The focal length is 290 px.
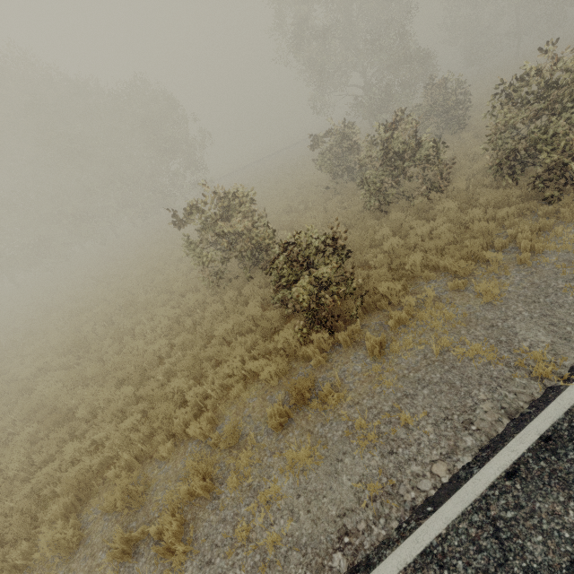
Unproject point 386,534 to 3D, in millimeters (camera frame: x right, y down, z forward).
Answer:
(1225, 3055, 3549)

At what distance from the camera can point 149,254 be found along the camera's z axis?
1902cm

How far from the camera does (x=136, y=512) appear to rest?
501cm

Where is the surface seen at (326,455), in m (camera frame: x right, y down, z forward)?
(0.64, 2.72, 4.64)

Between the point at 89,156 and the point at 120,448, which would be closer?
the point at 120,448

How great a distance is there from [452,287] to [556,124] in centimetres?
509

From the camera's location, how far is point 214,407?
21.7 feet

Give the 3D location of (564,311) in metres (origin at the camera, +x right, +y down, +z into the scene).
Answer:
(5.03, 0.45, 5.20)

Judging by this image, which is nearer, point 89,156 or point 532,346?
point 532,346

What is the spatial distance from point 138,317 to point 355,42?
29.3 metres

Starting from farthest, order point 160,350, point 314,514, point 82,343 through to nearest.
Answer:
point 82,343 → point 160,350 → point 314,514

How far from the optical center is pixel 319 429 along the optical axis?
5.05m

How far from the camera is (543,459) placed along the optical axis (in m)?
3.48

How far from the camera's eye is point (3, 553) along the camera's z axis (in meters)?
5.21

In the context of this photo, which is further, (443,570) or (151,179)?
(151,179)

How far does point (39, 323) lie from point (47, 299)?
497 cm

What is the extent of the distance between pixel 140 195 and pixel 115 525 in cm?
2971

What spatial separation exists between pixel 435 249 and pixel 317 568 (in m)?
7.43

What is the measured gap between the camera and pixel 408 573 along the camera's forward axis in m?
3.12

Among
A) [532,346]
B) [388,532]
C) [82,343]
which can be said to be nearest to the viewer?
[388,532]

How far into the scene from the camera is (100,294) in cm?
1560

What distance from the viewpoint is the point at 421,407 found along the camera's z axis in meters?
4.71
